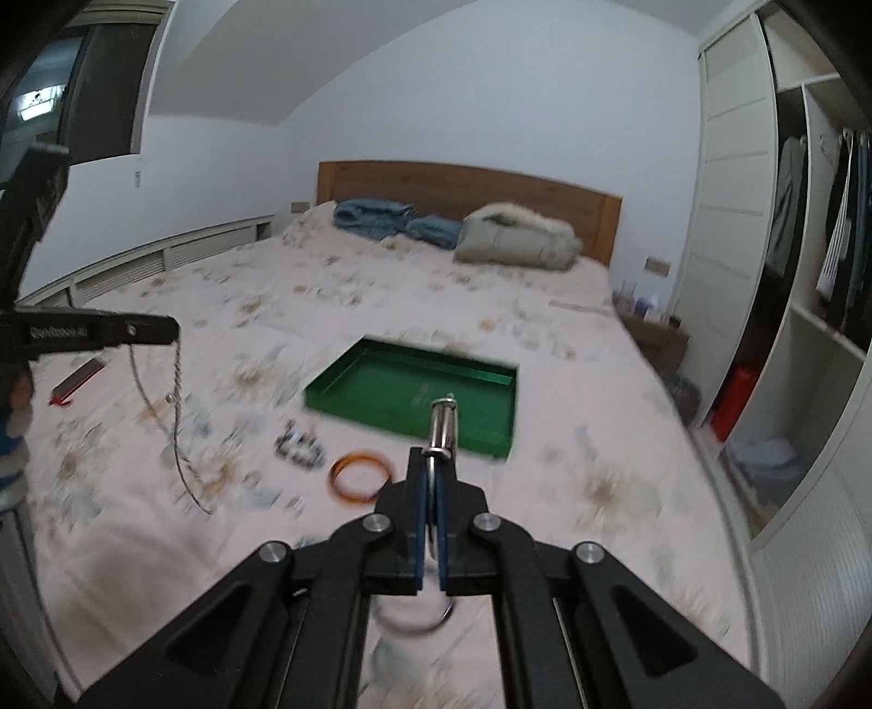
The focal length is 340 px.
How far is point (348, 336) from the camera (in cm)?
69.2
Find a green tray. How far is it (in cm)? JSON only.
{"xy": [382, 385], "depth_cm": 55.3}
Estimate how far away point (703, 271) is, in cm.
128.7
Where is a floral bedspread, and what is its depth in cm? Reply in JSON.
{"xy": [604, 463], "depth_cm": 41.9}
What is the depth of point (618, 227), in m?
1.57
